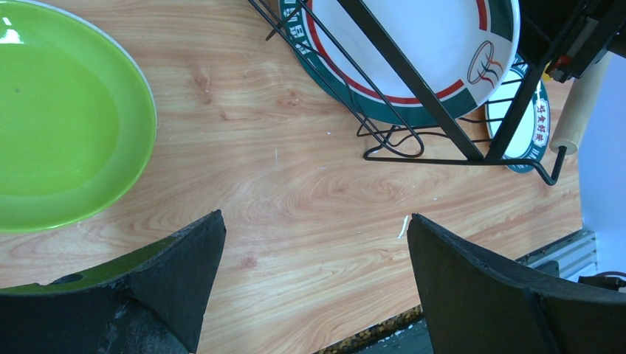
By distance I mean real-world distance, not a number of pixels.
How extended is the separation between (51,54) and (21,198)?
103mm

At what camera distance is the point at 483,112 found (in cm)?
50.3

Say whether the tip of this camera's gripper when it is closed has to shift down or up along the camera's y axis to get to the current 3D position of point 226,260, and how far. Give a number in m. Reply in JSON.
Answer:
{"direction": "down", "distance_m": 0.058}

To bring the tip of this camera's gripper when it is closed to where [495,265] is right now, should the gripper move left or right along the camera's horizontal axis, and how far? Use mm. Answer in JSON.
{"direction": "right", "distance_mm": 50}

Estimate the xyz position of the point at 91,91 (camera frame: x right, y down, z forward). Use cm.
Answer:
(-17.0, -6.7, 23.7)

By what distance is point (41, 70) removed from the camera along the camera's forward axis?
222 millimetres

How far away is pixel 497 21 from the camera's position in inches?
8.53

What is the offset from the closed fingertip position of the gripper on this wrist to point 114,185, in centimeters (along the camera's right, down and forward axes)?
(-14.9, -1.4, 8.4)

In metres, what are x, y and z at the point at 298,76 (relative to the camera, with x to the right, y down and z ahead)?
(-0.021, -0.110, 0.338)

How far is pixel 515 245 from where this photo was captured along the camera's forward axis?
55.7cm

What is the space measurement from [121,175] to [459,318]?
0.241 meters

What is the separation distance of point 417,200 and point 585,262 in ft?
1.884

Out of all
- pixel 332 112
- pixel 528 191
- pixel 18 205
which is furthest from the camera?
pixel 528 191

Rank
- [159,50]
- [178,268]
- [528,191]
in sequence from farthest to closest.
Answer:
[528,191]
[159,50]
[178,268]

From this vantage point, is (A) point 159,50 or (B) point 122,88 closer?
(B) point 122,88

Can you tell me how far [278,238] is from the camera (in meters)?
0.325

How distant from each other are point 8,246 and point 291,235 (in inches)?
8.61

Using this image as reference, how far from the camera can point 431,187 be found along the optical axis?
445 mm

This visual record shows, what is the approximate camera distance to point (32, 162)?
220 millimetres

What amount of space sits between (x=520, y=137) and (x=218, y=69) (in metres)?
0.512

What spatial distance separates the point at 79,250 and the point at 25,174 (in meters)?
0.065

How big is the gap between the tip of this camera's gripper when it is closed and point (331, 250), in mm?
218

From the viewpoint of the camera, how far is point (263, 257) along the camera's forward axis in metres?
0.316

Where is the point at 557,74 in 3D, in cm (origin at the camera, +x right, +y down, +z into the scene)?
(16.9, -7.5, 22.3)

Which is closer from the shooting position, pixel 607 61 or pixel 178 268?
pixel 178 268

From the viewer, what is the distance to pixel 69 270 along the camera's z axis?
23.6 cm

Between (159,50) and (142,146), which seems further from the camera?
(159,50)
